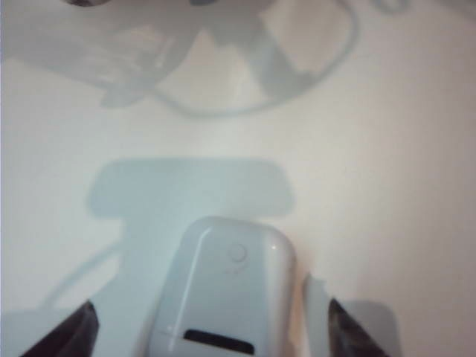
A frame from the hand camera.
> how far is the case seen at (224, 285) off the gripper centerline, left or right in centimeters? Reply in plain English.
Roughly 0.3 centimetres to the right for the case seen at (224, 285).
> How much more forward travel do the fingers need to be level with the case seen at (224, 285) in centimeters? Reply in plain English.
Roughly 1.4 centimetres.
